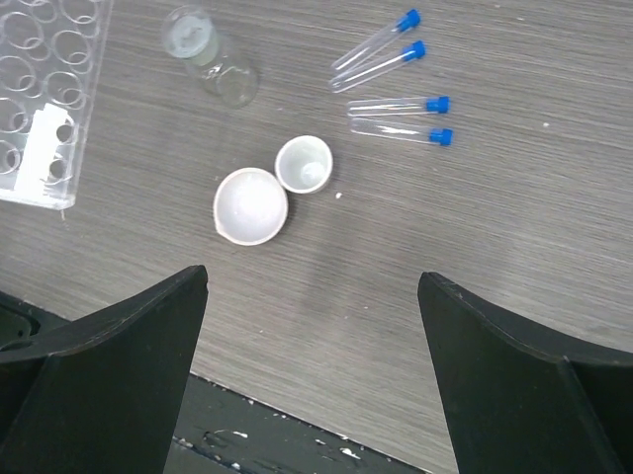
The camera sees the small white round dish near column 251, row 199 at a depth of 33 cm.
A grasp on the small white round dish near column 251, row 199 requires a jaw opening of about 6 cm.
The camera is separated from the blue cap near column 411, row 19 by 32 cm.
